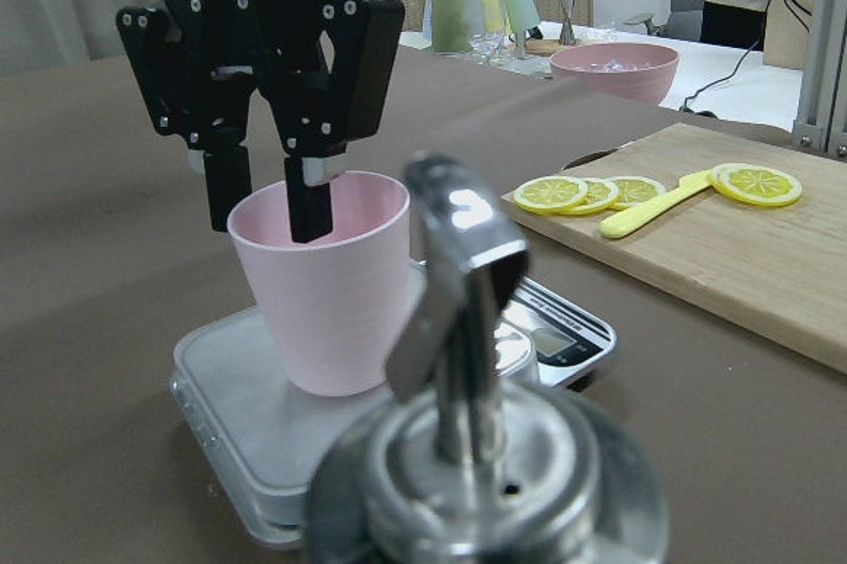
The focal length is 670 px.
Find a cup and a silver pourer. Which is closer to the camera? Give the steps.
Cup: at (331, 295), depth ≈ 26.6 cm
Silver pourer: at (481, 468), depth ≈ 9.3 cm
Depths: 9.3 < 26.6
Closer: silver pourer
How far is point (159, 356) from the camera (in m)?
0.41
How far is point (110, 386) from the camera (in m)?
0.39
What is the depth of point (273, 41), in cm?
27.2
